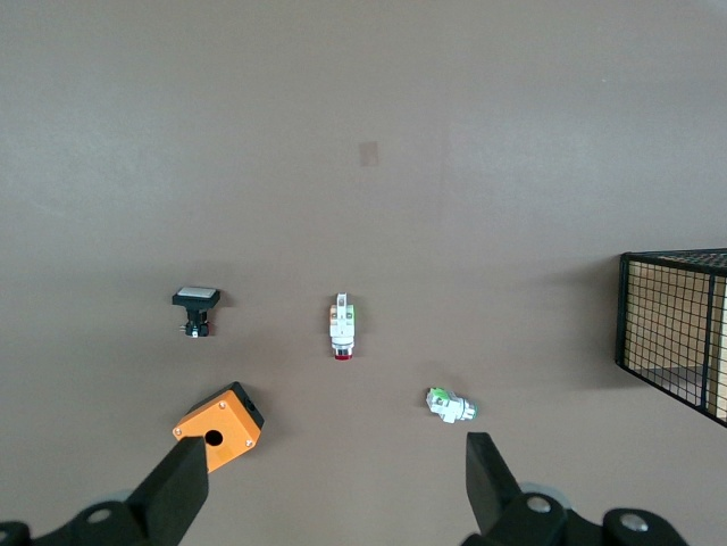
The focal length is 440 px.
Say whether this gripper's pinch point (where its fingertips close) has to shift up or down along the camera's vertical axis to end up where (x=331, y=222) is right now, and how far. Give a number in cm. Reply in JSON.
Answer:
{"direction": "up", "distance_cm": 13.3}

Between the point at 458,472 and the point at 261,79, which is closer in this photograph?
the point at 261,79

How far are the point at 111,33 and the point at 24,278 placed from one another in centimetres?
32.2

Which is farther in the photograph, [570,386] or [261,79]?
[570,386]

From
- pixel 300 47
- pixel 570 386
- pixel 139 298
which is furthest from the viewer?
pixel 570 386

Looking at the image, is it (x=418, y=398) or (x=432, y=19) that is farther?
(x=418, y=398)

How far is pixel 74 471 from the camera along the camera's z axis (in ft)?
1.97

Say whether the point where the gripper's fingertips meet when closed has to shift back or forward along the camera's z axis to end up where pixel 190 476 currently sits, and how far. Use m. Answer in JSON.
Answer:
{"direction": "back", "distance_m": 0.028}

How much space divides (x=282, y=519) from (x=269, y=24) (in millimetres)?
655

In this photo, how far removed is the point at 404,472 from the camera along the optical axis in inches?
24.40

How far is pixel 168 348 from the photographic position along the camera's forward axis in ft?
1.90

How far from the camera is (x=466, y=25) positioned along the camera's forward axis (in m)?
0.53

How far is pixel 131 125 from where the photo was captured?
1.753ft

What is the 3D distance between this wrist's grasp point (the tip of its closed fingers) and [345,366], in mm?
433

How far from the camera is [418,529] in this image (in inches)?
24.99

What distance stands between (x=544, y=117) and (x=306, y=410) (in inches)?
19.39

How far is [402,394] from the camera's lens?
0.60 metres

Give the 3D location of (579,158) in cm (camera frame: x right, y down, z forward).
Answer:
(27.3, -15.3, 56.2)

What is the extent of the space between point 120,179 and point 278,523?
51.3cm

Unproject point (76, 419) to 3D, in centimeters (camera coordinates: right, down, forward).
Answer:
(-39.2, 19.0, 58.9)

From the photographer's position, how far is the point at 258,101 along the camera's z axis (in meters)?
0.54

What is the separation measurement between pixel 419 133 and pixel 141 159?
1.137ft

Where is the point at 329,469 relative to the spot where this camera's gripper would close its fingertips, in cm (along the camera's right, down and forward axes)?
(-4.2, 20.5, 45.1)

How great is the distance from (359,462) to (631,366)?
0.39 m

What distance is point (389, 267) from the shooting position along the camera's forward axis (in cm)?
57.4

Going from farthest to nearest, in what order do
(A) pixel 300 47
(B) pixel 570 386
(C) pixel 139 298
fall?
(B) pixel 570 386, (C) pixel 139 298, (A) pixel 300 47

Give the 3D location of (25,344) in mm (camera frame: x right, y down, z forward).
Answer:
(-447, 86, 571)
